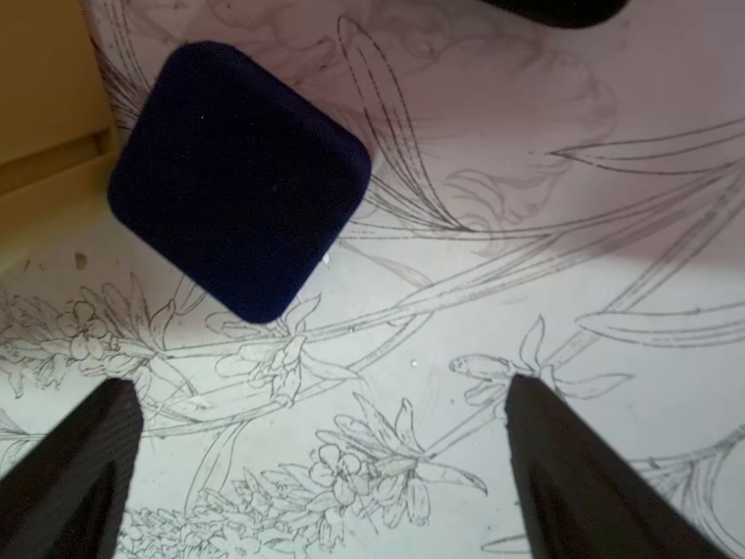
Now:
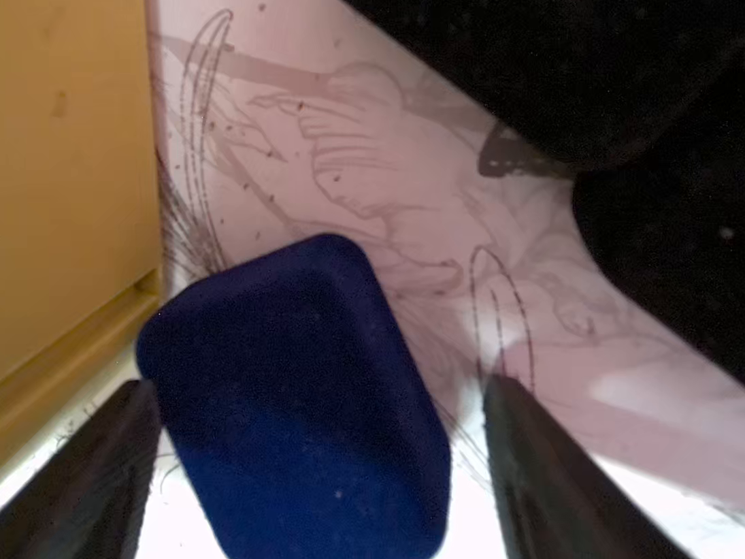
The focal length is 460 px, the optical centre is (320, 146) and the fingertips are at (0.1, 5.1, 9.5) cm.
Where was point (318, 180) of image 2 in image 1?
[215, 13]
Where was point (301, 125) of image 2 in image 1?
out of view
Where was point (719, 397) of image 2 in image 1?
[526, 64]
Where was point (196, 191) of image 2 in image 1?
[129, 61]
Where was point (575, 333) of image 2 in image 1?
[421, 57]
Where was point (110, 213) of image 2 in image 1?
[58, 70]
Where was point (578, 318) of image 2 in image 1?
[420, 45]
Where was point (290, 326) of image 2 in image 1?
[207, 98]
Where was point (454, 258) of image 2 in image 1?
[325, 34]
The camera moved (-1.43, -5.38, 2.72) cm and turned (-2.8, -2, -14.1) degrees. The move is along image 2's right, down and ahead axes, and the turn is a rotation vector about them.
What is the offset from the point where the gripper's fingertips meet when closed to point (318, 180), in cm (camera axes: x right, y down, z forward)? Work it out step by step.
Same point in image 1: (215, 13)
Lens distortion: small
Corrected for the turn = (215, 13) rotated by (2.8, 2, 14.1) degrees = (269, -31)
Shift in y = -31 − 180 = -211 px
Pixels from centre = -31 − 146 = -177 px
Depth = (focal length × move down − pixels from centre × move ahead) ÷ shift = (460 × (-5.38) − (-177) × 2.72) ÷ (-211) = (-2474.8 − (-481.44)) ÷ (-211) = -1993.36 ÷ (-211) = 9.4 cm
Right of the camera = (x − centre x) × depth ÷ focal length = (318 − 320) × 9.4 ÷ 460 = 0.0 cm
Down from the camera = (y − centre y) × depth ÷ focal length = (180 − 146) × 9.4 ÷ 460 = 0.7 cm
From the fingertips = (right, down, depth) − fingertips = (0.0, 0.7, 9.4) − (0.1, 5.1, 9.5) = (-0.1, -4.4, -0.1) cm
Between the fingers? no
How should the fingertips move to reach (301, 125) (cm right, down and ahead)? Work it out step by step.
Same point in image 1: out of view, so can't triangulate
Depth ≈ 9.9 cm
Right of the camera = (x − centre x) × depth ÷ focal length = (301 − 320) × 9.9 ÷ 460 = -0.4 cm
Down from the camera = (y − centre y) × depth ÷ focal length = (125 − 146) × 9.9 ÷ 460 = -0.5 cm
From the fingertips = (right, down, depth) − fingertips = (-0.4, -0.5, 9.9) − (0.1, 5.1, 9.5) = (-0.5, -5.6, 0.4) cm
Between the fingers? no
